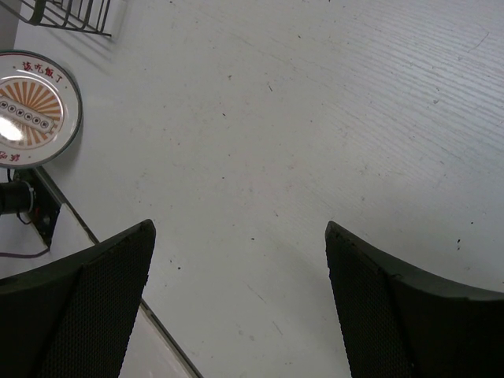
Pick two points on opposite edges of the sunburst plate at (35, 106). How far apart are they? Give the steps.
Actual size: about 18.1 cm
Opposite edges: (41, 55), (41, 164)
Size in the image = 164 - 55 = 109 px
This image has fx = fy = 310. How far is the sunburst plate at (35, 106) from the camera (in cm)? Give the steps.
Depth = focal length * actual size / size in the image = 310 * 18.1 / 109 = 51.5 cm
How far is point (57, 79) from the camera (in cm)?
51.6
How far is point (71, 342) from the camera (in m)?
0.082
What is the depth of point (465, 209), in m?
0.234
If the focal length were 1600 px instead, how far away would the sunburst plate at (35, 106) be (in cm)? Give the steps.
Depth = focal length * actual size / size in the image = 1600 * 18.1 / 109 = 265.7 cm
